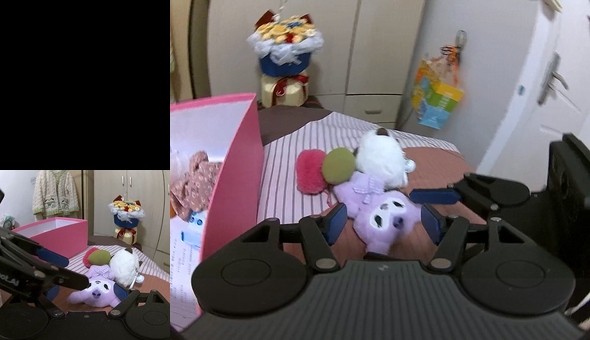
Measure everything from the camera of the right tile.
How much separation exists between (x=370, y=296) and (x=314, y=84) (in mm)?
965

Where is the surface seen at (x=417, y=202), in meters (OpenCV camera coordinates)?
(0.040, 0.047, 0.217)

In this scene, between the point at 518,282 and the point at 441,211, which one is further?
the point at 441,211

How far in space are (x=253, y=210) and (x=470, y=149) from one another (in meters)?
0.707

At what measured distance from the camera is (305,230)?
8.3 cm

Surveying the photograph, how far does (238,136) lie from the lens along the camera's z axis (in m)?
0.153

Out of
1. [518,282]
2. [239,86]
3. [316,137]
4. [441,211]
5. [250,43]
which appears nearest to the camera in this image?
[518,282]

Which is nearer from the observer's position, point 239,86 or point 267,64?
point 267,64

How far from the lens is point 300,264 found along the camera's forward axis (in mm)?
57

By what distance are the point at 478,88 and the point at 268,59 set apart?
729 mm

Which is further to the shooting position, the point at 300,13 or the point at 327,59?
the point at 327,59

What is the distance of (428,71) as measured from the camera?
0.731 m

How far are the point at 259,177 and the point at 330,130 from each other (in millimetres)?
170

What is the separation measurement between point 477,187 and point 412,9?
1003 mm

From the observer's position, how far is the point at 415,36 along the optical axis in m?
0.891

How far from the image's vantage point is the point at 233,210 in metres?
0.126

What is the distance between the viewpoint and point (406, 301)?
4.4cm

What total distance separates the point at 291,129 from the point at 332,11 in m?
0.669

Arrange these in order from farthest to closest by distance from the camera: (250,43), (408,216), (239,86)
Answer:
(239,86), (250,43), (408,216)

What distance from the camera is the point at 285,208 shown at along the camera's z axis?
0.222 m

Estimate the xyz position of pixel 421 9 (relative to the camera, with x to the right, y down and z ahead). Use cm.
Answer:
(21.0, -80.6, 78.6)

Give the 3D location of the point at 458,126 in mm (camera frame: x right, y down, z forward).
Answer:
(309, -140, 736)

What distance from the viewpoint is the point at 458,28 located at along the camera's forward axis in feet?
2.145
